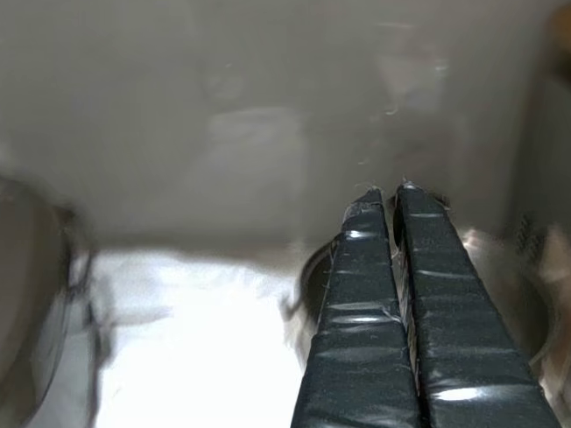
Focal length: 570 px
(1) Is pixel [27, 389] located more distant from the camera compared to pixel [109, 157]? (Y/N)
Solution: N.
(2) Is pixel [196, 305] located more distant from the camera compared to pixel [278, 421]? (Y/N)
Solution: Y.
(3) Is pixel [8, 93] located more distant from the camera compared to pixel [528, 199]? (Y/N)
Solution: Y.
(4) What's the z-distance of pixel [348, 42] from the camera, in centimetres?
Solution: 60.8
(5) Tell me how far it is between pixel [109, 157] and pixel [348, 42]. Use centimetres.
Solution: 31.5
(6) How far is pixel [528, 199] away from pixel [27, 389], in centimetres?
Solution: 47.8
